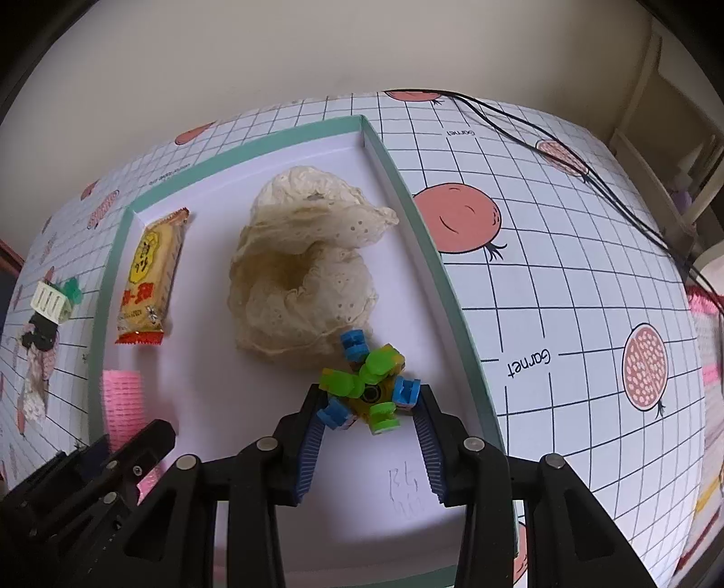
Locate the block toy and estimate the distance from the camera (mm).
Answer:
[369, 387], 104 mm

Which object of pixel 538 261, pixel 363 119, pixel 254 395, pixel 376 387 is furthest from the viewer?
pixel 363 119

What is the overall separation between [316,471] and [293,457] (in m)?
0.054

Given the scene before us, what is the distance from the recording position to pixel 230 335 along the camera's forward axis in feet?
0.474

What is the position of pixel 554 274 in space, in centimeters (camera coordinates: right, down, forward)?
(12.1, -2.9, 14.8)

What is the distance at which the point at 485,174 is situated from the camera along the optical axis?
183 millimetres

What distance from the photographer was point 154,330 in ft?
0.437

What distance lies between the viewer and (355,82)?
27.0 cm

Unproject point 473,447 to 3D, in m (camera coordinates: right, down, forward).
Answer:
(0.032, 0.039, 0.074)

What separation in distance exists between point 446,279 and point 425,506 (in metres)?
0.107

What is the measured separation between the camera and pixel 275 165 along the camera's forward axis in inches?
7.63

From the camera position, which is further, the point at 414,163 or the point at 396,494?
the point at 414,163

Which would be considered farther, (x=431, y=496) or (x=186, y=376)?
(x=186, y=376)

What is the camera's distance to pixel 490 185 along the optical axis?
17.8 centimetres

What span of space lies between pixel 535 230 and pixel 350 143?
15.7 centimetres

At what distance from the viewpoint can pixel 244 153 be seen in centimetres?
17.9

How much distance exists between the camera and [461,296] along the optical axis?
14.7 centimetres

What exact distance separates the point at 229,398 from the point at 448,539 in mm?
134
